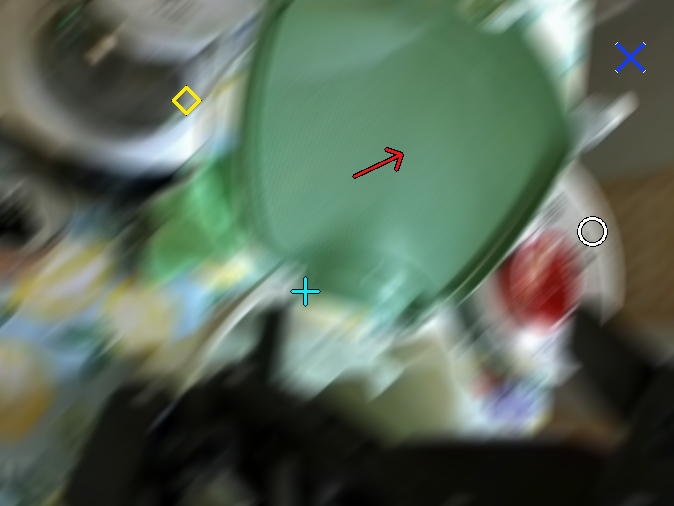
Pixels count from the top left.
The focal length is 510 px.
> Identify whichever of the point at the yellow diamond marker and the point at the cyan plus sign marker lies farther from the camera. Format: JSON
{"answer": "point at the yellow diamond marker"}
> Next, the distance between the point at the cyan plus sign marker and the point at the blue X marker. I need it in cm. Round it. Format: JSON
{"answer_cm": 206}
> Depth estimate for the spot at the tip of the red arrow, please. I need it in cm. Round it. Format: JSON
{"answer_cm": 37}
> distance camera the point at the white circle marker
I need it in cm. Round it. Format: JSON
{"answer_cm": 86}
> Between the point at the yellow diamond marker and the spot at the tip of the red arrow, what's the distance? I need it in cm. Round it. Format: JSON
{"answer_cm": 23}
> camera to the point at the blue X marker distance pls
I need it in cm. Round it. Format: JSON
{"answer_cm": 192}
